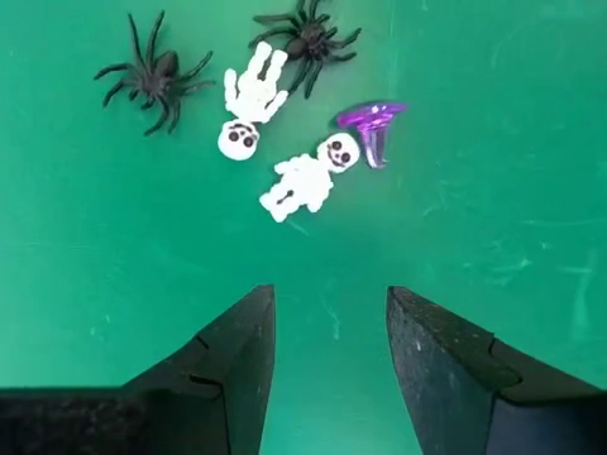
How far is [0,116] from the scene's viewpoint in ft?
0.392

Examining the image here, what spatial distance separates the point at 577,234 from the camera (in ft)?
0.552

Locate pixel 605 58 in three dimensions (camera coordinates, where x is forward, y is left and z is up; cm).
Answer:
(15.5, -11.4, 6.4)

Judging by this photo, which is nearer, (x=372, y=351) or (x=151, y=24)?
(x=151, y=24)

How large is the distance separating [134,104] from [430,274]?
0.120 m

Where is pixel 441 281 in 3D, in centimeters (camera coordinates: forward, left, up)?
(16.0, -5.4, -2.1)

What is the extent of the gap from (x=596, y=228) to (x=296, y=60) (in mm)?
139

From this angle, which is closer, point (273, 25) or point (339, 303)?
point (273, 25)

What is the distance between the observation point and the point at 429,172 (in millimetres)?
150

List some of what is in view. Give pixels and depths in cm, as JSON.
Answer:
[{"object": "purple hat", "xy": [372, 127], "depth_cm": 14.0}]

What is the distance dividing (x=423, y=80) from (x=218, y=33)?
0.070m

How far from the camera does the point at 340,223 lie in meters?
0.147

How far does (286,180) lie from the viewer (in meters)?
0.134

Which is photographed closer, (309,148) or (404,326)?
(404,326)

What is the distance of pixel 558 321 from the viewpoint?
0.175 meters

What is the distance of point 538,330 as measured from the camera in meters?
0.174

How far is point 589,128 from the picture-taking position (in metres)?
0.160

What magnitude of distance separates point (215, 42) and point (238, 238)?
0.207 feet
